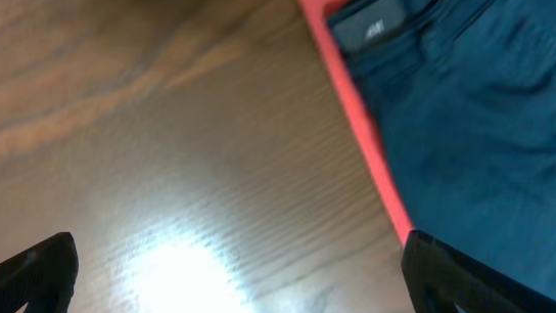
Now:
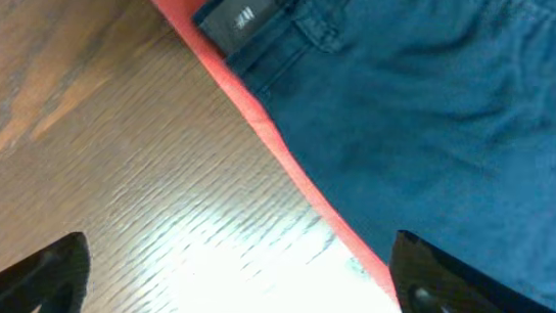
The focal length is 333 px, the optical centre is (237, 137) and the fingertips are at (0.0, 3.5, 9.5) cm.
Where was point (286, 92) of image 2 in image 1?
[394, 98]
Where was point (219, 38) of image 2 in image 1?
[348, 42]
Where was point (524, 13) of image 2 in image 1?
out of view
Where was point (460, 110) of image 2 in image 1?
[524, 144]
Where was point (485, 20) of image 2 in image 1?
out of view
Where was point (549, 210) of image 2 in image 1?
out of view
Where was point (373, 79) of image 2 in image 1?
[461, 103]
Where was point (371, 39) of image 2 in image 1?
[467, 71]
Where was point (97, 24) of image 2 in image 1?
[244, 7]
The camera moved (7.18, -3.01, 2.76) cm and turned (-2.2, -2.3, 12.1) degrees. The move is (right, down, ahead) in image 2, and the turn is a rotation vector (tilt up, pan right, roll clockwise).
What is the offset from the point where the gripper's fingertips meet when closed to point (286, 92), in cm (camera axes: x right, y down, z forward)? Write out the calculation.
Same point in image 1: (394, 98)
Lens distortion: small
Corrected for the turn = (394, 98) rotated by (2.2, 2.3, -12.1) degrees = (398, 50)
Shift in x = 398 - 286 = 112 px
Pixels from centre = 398 - 237 = 161 px
Depth = (focal length * move right - pixels from centre * move ahead) / shift = (333 * 7.18 - 161 * 2.76) / 112 = (2390.94 - 444.36) / 112 = 1946.58 / 112 = 17.4 cm
Right of the camera = (x - centre x) * depth / focal length = (286 - 237) * 17.4 / 333 = 2.6 cm
Down from the camera = (y - centre y) * depth / focal length = (92 - 137) * 17.4 / 333 = -2.4 cm
Offset = (right, down, depth) - fingertips = (2.6, -2.4, 17.4) - (0.0, 3.5, 9.5) = (2.6, -5.9, 7.9) cm
Between the fingers? no
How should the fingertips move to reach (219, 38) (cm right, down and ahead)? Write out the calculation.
Same point in image 1: (348, 42)
Lens distortion: small
Corrected for the turn = (348, 42) rotated by (2.2, 2.3, -12.1) degrees = (340, 3)
Shift in x = 340 - 219 = 121 px
Pixels from centre = 340 - 237 = 103 px
Depth = (focal length * move right - pixels from centre * move ahead) / shift = (333 * 7.18 - 103 * 2.76) / 121 = (2390.94 - 284.28) / 121 = 2106.66 / 121 = 17.4 cm
Right of the camera = (x - centre x) * depth / focal length = (219 - 237) * 17.4 / 333 = -0.9 cm
Down from the camera = (y - centre y) * depth / focal length = (38 - 137) * 17.4 / 333 = -5.2 cm
Offset = (right, down, depth) - fingertips = (-0.9, -5.2, 17.4) - (0.0, 3.5, 9.5) = (-0.9, -8.7, 7.9) cm
Between the fingers? no
